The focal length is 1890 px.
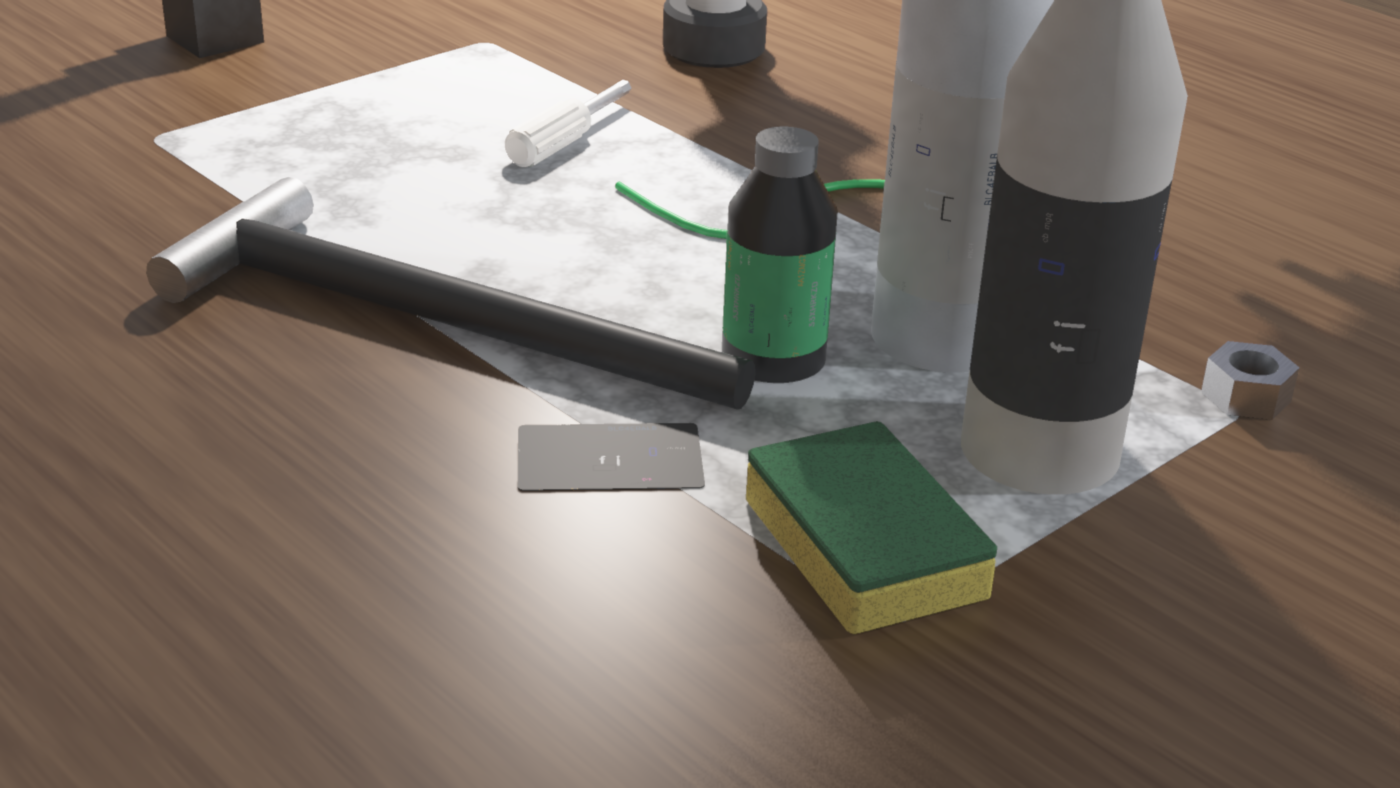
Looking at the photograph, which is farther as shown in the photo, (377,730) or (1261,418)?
(1261,418)

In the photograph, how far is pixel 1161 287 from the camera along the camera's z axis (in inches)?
41.26

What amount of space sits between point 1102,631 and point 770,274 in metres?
0.241

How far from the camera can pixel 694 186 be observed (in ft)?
3.725

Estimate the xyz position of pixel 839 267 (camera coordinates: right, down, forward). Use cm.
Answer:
(7.8, -7.0, 105.5)

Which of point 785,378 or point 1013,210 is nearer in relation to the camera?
point 1013,210

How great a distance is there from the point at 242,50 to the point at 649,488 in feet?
1.914

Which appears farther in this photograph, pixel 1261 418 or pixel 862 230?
pixel 862 230

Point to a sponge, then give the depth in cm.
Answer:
(869, 526), 80.0 cm

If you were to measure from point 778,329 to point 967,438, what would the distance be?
0.109 meters

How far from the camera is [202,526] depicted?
0.832 m

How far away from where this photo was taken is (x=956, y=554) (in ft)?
2.576

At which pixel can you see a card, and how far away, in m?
[609,456], 0.887 m

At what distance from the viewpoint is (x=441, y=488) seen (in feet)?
2.828

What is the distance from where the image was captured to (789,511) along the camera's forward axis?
2.671ft

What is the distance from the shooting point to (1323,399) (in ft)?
3.129

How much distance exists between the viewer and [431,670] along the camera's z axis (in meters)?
0.756

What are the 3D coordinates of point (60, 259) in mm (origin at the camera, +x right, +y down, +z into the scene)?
(-349, -73, 1033)

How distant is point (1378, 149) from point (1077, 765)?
2.121ft
